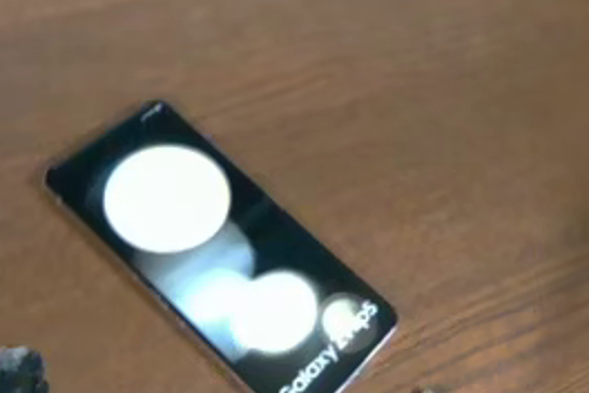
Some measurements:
What's the span of the phone along its longest direction? Tell me briefly. Around 0.164m, longest side.
How wide must the gripper open to fit around the phone? Tell me briefly. Probably around 0.067m.
